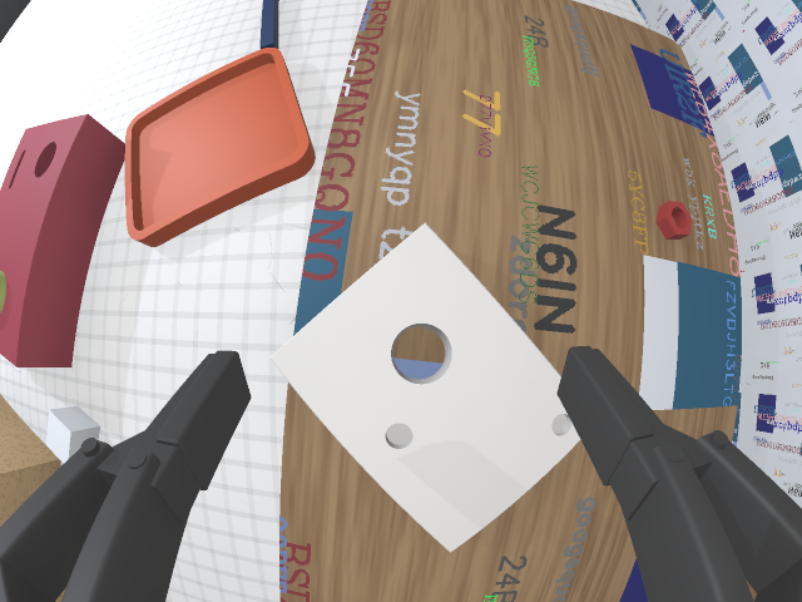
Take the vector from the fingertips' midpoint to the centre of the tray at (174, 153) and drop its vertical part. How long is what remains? About 16.0 cm
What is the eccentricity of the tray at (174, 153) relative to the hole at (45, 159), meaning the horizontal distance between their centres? About 10.6 cm
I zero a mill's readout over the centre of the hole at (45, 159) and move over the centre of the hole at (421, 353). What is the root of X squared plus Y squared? About 24.4 cm
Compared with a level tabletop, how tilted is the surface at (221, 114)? About 0°
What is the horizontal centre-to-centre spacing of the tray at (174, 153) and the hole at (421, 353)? About 16.1 cm
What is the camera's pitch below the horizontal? About 82°
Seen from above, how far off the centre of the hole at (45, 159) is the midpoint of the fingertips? About 24.1 cm
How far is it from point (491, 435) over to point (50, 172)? About 26.5 cm
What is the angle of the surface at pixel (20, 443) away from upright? About 0°
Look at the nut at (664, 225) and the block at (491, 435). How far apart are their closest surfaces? About 10.7 cm
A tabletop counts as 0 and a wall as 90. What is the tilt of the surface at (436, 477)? About 0°
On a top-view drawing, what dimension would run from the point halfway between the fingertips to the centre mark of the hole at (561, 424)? About 6.7 cm
